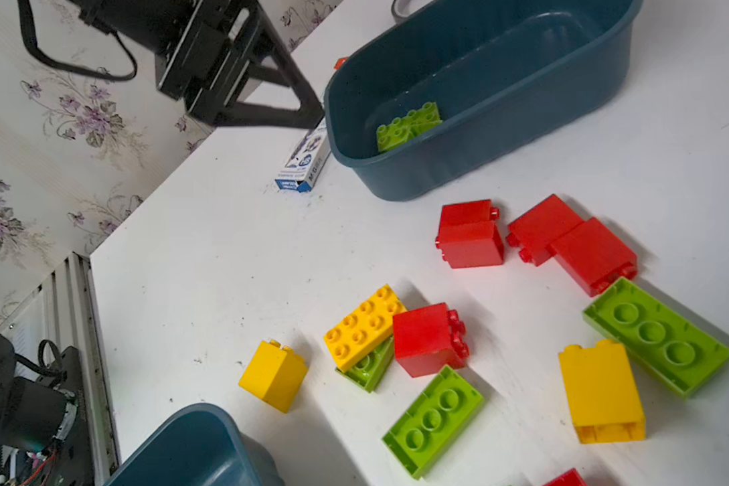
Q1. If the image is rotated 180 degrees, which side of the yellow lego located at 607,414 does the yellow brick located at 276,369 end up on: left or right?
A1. Right.

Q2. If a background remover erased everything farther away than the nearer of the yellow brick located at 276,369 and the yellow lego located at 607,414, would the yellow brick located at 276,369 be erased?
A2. Yes.

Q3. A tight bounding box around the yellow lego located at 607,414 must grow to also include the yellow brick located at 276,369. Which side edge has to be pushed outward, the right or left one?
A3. Left.

